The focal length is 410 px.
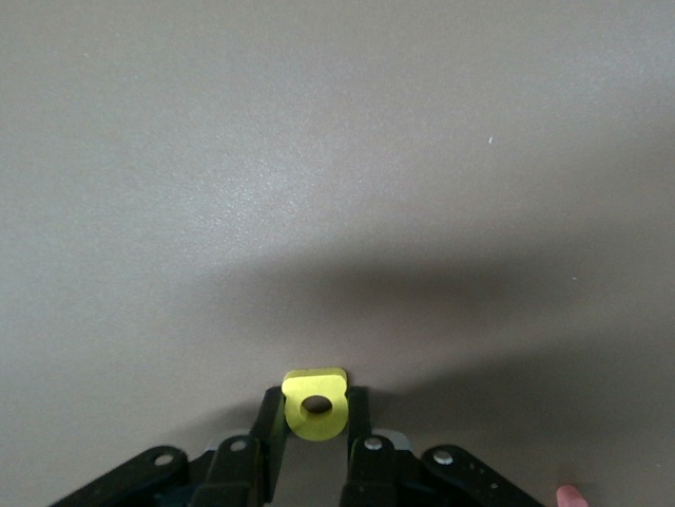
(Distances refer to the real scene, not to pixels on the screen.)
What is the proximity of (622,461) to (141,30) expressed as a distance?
247 millimetres

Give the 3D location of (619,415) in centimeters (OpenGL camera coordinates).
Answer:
(10.9, -6.2, -15.9)

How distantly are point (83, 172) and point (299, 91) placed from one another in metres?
0.086

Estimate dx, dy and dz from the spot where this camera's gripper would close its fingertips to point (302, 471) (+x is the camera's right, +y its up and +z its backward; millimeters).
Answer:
(-5, -21, 5)

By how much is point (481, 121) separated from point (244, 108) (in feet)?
0.290

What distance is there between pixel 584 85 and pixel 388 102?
74mm

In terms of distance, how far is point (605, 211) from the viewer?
0.506 ft

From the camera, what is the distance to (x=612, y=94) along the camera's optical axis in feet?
0.497

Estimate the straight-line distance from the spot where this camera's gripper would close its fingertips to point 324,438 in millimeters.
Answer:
15

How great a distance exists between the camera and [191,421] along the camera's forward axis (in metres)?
0.157

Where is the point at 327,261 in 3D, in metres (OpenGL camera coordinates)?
(-0.005, -0.001, -0.154)

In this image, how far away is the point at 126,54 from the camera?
0.149 meters

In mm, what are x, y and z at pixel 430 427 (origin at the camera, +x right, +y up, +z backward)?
(35, -66, -159)

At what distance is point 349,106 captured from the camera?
151 mm

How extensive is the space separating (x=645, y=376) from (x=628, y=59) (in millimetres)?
121

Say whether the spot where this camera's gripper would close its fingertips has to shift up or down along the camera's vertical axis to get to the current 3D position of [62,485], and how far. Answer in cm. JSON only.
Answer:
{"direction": "down", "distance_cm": 2.6}

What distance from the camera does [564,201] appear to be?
6.06 inches

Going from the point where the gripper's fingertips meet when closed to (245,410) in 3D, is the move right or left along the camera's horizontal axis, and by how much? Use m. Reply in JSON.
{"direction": "left", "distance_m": 0.027}

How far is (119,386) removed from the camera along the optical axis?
15.6 cm

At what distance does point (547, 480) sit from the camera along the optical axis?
0.160 meters

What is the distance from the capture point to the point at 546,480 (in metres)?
0.160

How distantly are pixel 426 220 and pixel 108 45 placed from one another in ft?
0.441
